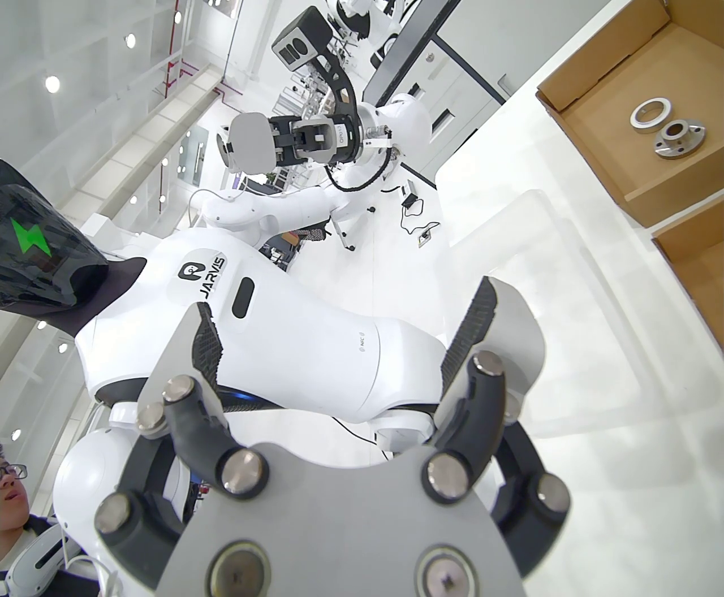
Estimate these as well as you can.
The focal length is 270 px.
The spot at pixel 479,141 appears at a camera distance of 658 mm.
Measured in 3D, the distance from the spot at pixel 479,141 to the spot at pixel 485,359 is 763 mm.
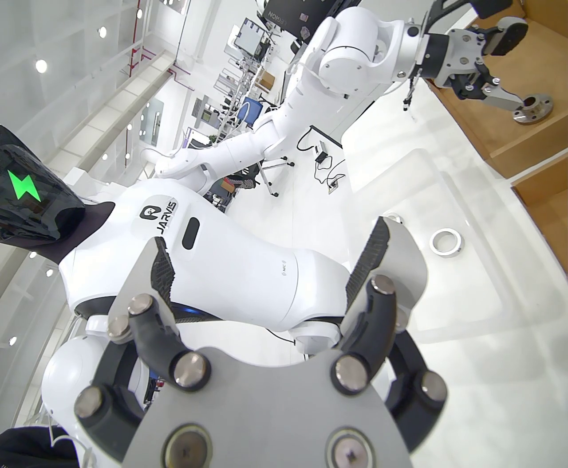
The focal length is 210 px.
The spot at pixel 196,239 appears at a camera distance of 402 mm.
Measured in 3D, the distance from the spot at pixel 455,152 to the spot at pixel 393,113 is 262 mm.
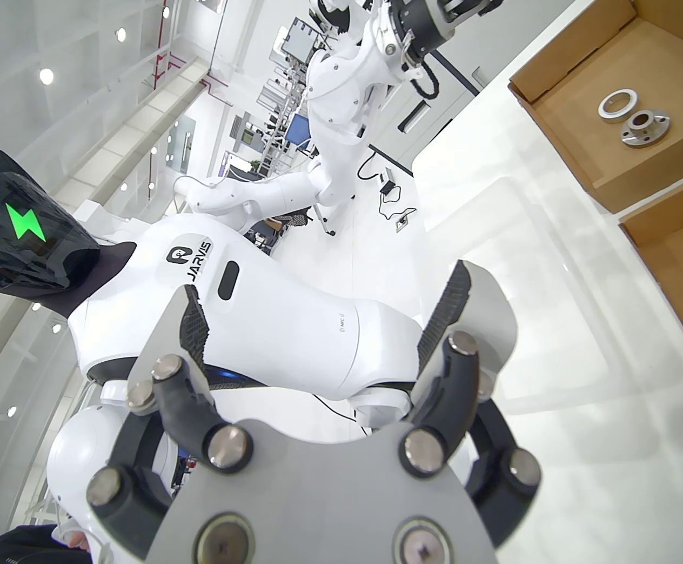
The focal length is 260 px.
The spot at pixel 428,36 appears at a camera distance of 257 mm.
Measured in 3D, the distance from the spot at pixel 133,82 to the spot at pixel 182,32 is 1479 mm.
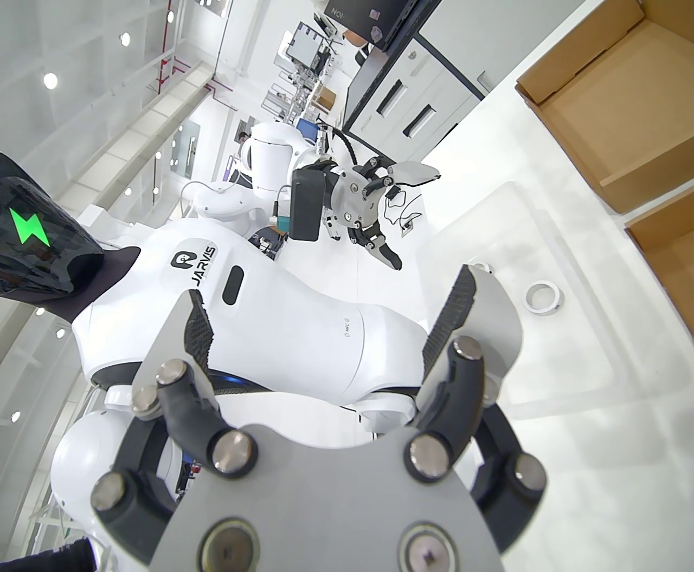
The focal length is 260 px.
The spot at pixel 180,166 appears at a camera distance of 5445 mm.
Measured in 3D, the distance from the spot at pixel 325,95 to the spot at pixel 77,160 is 4157 mm.
